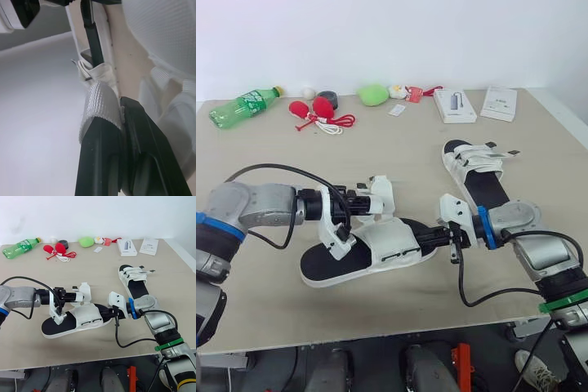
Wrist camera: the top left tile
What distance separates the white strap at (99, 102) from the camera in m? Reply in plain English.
Close to 0.072 meters.
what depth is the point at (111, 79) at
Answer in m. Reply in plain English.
Looks like 0.391 meters.
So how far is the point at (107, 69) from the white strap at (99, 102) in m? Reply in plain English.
It comes to 0.312 meters.
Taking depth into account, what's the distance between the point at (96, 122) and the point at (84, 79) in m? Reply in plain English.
They're about 0.332 meters apart.
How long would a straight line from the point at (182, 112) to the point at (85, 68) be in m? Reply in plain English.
It comes to 0.316 meters.
